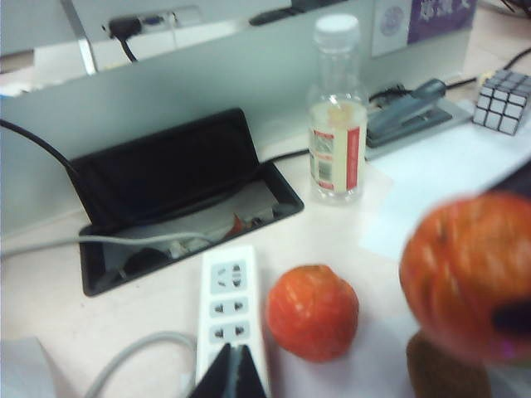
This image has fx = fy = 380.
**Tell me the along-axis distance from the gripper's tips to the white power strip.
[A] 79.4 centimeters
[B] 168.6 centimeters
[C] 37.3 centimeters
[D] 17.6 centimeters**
[D] 17.6 centimeters

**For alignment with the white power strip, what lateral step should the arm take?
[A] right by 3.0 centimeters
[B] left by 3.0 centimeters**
[B] left by 3.0 centimeters

